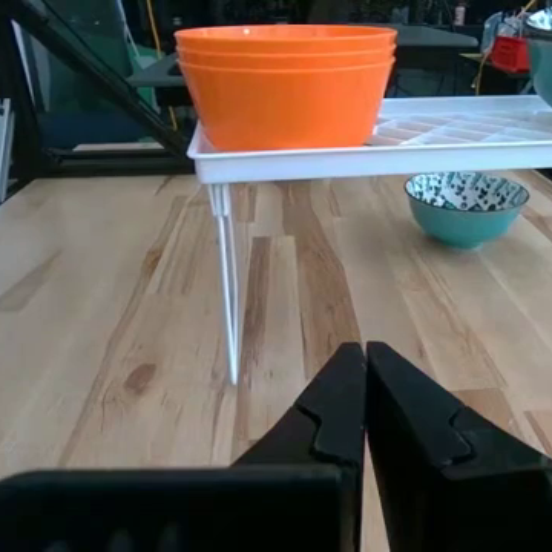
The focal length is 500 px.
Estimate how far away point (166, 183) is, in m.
0.689
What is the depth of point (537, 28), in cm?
30.1
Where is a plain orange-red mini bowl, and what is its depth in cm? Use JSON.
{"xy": [370, 55], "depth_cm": 25.8}
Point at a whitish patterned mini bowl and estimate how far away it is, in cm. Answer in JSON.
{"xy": [486, 198], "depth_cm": 51.2}
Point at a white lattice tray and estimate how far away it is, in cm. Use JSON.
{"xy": [462, 129], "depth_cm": 33.2}
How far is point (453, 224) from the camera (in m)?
0.469
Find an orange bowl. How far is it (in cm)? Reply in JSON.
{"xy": [302, 108], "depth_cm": 25.7}
